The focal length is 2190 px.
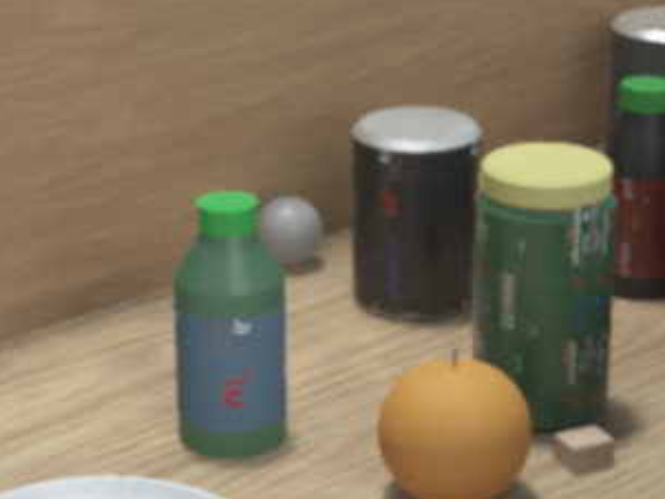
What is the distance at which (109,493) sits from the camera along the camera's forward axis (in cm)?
100.9

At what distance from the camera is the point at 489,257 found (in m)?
1.114

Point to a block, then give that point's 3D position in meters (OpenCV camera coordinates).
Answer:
(584,449), at (0.124, 0.099, 1.094)

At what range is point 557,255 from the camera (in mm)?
1097

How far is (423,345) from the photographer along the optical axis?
4.083ft

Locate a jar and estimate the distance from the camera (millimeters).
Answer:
(546, 279), 1102 millimeters

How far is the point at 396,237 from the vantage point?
125.5 cm

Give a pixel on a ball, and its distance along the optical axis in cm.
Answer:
(290, 230), 133.3 cm

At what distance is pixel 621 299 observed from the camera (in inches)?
51.46
